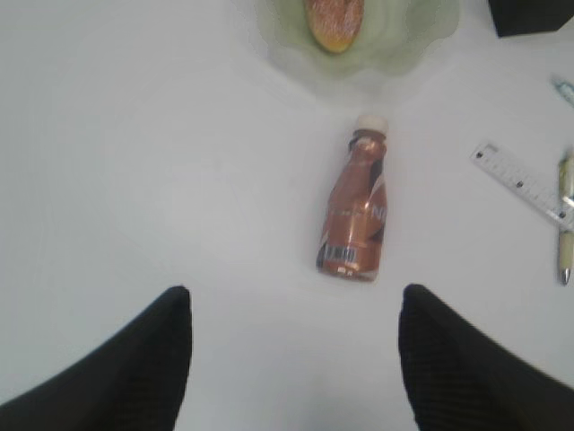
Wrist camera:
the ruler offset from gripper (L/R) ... right: 218 millimetres
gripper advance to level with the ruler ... 350 millimetres
